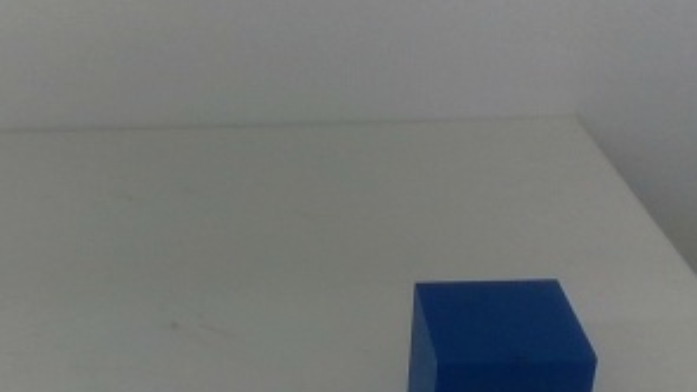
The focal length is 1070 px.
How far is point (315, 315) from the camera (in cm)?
45.9
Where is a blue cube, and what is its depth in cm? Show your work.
Location: (499, 381)
Edge pixels: (409, 381), (594, 381)
Size in pixels = 594 - 409 = 185 px
Real size ≈ 6.3 cm
Depth = focal length × real size / size in pixels = 1070 × 6.3 / 185 = 36.4 cm
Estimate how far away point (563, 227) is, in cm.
52.7
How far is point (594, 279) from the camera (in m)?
0.483
